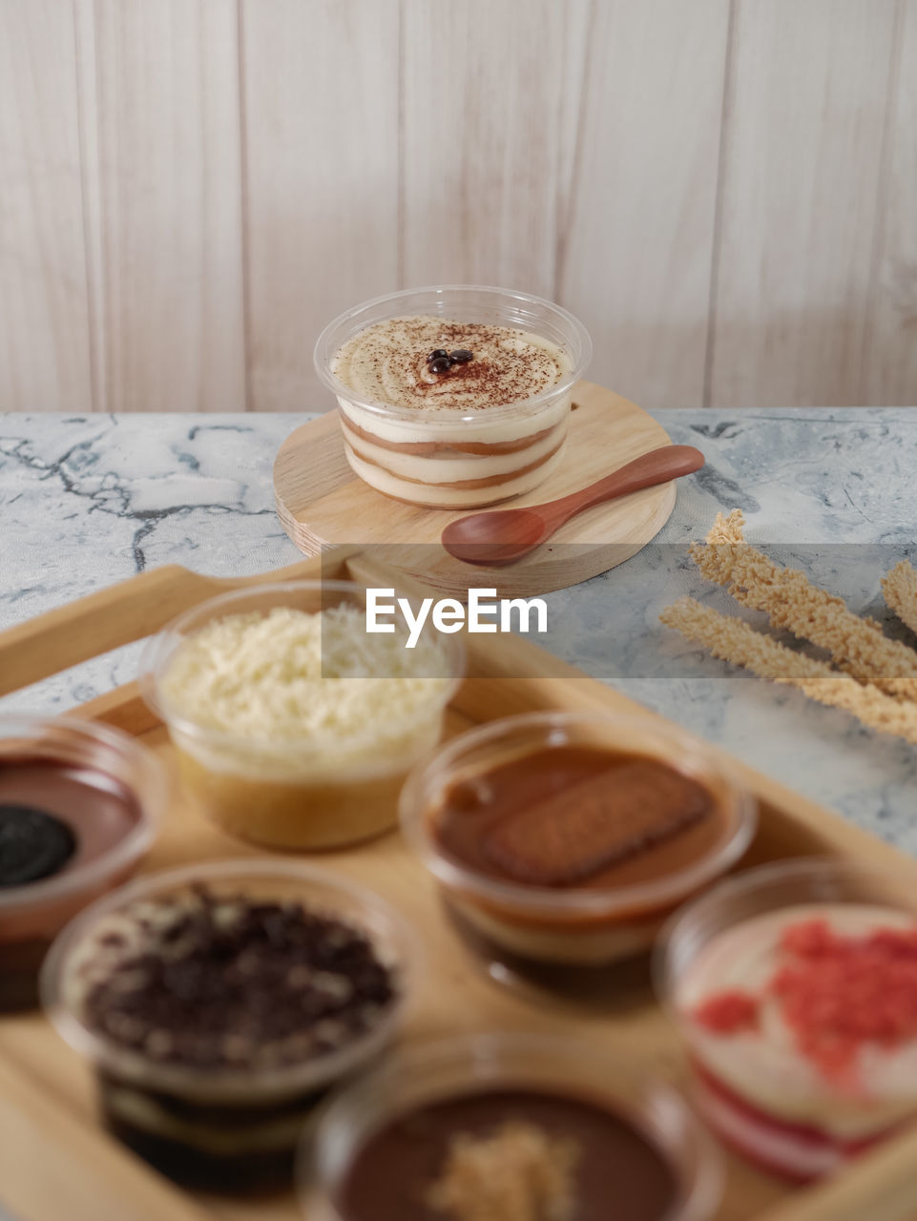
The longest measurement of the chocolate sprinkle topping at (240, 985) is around 7.9 centimeters.
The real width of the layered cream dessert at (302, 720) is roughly 8.3 centimeters.
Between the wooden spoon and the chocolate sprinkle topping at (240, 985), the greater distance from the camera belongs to the wooden spoon.
